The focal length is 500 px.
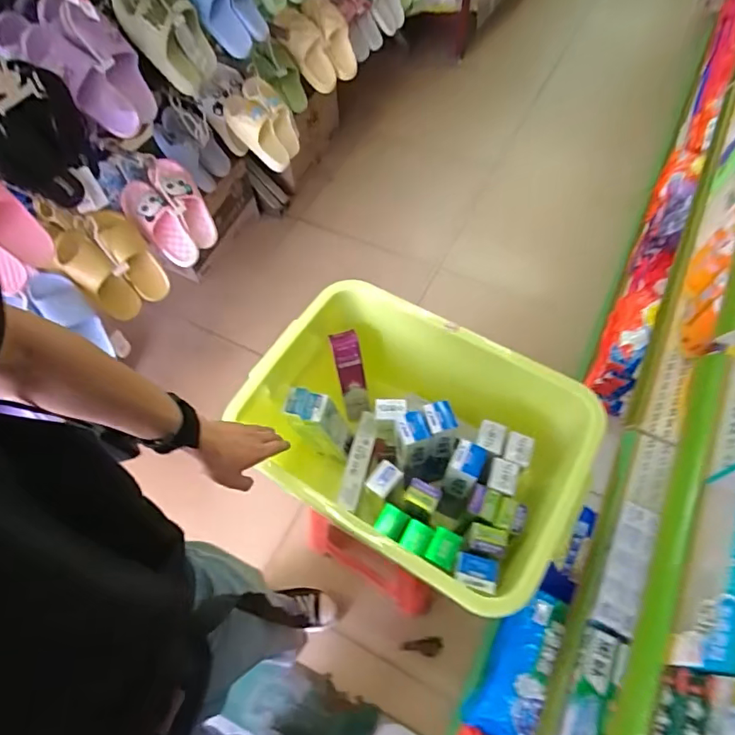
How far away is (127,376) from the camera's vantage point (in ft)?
1.43

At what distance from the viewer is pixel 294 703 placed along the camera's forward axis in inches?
46.37

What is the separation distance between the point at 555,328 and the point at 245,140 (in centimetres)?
142.6

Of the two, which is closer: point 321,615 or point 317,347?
point 317,347

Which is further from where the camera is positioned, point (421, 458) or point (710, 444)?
point (421, 458)

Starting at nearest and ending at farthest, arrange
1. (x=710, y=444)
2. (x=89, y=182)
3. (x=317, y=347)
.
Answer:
(x=710, y=444) → (x=317, y=347) → (x=89, y=182)

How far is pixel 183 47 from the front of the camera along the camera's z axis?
114.1 centimetres

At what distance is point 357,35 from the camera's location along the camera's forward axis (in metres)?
1.80

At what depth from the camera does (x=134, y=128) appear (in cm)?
103.4

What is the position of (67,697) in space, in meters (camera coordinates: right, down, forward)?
(-0.174, 0.191, 0.281)

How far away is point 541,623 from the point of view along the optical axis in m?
0.98

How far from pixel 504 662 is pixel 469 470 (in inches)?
18.96

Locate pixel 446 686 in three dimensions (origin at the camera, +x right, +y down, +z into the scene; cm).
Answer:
(18.2, 74.5, 116.3)

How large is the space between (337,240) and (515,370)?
48.71 inches

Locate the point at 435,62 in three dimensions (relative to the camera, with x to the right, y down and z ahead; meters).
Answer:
(0.330, -1.510, 2.514)

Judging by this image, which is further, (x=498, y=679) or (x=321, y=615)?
(x=321, y=615)

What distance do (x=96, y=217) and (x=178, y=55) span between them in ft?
1.39

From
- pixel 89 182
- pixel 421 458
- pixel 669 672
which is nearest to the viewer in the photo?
pixel 669 672

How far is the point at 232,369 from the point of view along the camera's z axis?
1683 millimetres

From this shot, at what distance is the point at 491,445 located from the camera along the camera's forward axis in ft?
2.61

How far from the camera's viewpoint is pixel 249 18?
1270mm

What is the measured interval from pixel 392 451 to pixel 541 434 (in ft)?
0.89

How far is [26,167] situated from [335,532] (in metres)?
1.03
